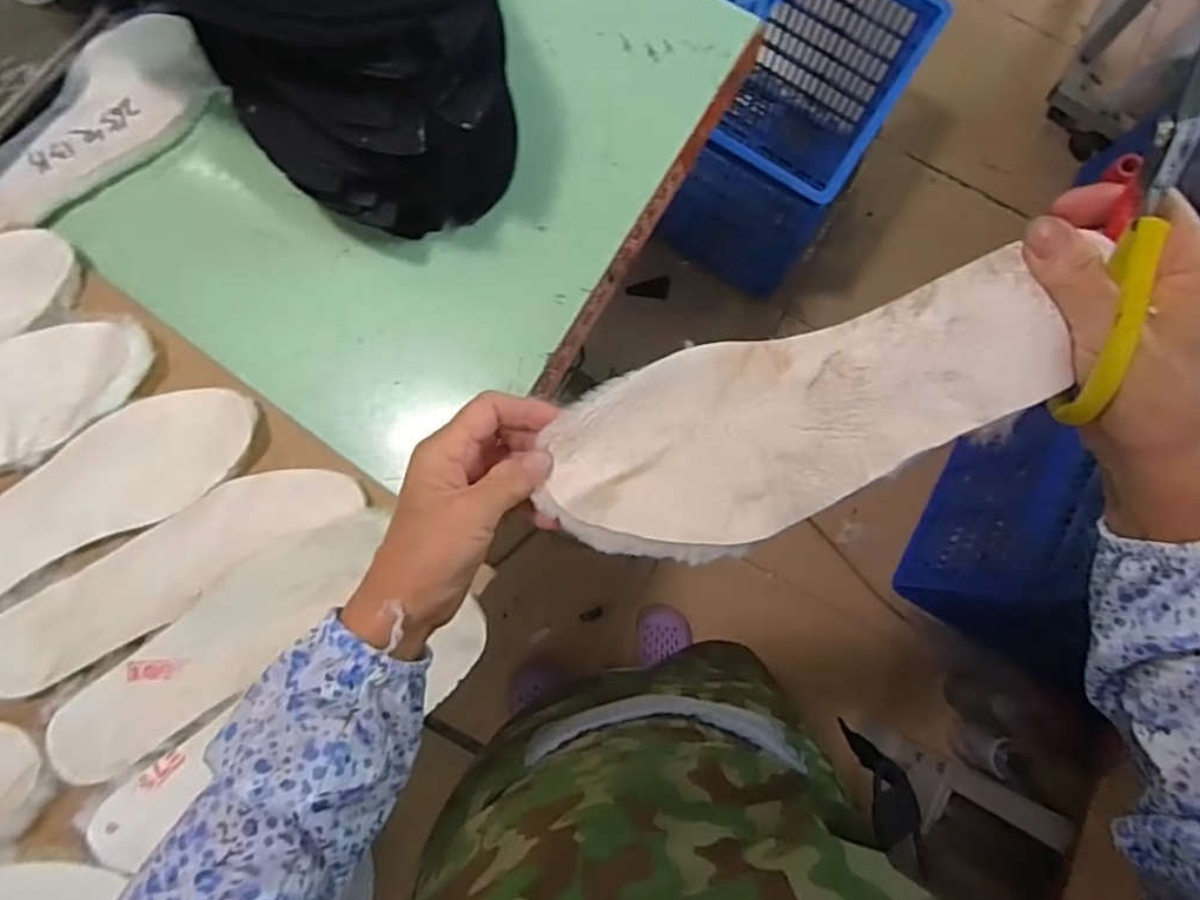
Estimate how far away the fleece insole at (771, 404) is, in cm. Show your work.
Endpoints: (540, 514), (1047, 294)
Real span ~ 26.0 cm
Span in pixels = sqrt((1047 - 540)**2 + (514 - 294)**2) = 553 px
Focal length ~ 680 px
Depth = focal length * real span / span in pixels = 680 * 26.0 / 553 = 32.0 cm
